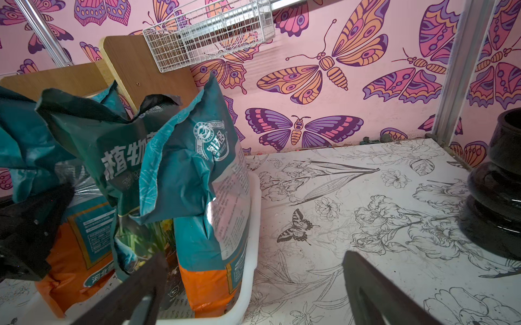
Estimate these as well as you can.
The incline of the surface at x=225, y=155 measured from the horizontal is 84 deg.
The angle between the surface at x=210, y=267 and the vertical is 3 deg.
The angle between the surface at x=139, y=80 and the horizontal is 89 deg.
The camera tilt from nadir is 58 deg.
